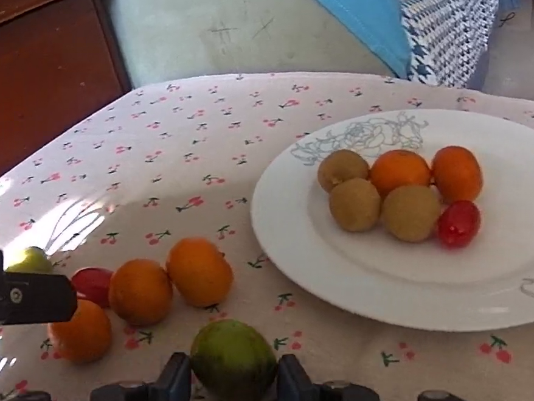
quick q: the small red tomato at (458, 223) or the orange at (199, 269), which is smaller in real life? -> The small red tomato.
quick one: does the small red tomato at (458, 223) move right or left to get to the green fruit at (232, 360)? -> Left.
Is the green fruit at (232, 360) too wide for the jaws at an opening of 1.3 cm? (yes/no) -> Yes.
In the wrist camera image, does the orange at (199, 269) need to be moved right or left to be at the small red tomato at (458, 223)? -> Right.
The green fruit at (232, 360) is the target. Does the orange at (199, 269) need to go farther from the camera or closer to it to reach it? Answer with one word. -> Closer.
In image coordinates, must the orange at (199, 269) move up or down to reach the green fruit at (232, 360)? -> Down.
